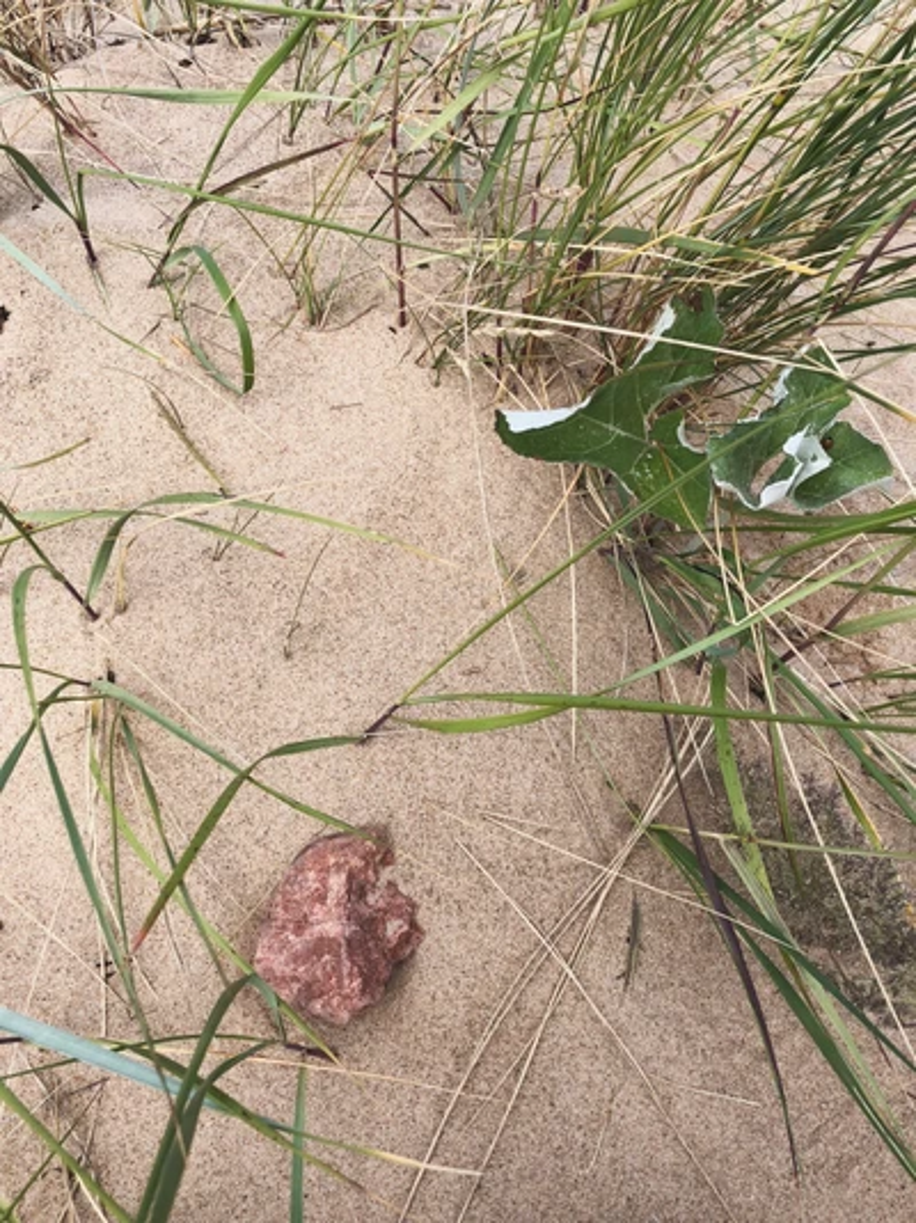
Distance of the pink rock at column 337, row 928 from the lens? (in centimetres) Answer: Roughly 63.6 cm
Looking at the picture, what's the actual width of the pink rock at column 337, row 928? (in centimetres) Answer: Roughly 5.8 cm
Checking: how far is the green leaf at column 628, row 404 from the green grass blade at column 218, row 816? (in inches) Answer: Roughly 9.3 in
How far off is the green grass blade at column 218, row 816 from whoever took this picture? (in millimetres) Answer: Roughly 580 mm
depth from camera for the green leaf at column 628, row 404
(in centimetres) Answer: Roughly 67.1 cm
